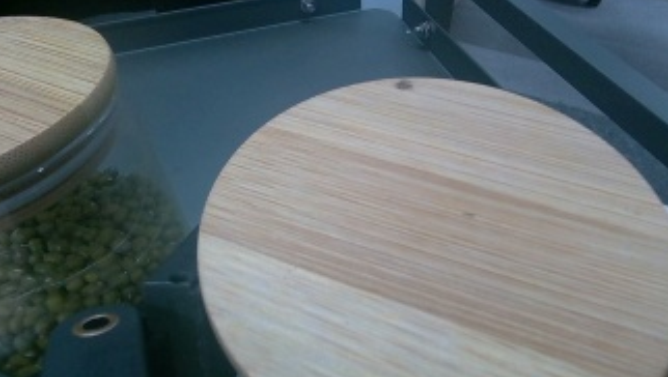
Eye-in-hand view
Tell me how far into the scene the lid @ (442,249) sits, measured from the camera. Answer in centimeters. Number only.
7.1
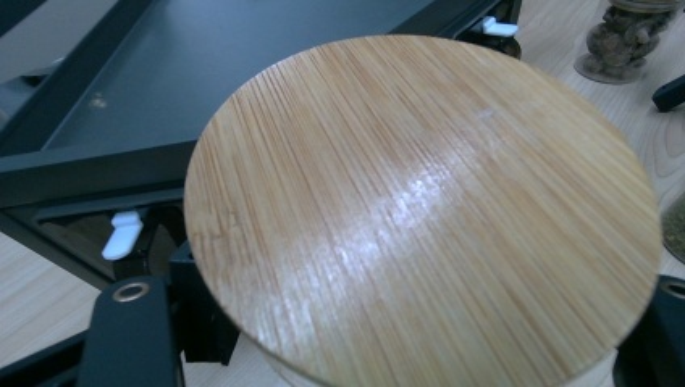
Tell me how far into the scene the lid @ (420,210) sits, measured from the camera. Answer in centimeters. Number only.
6.9
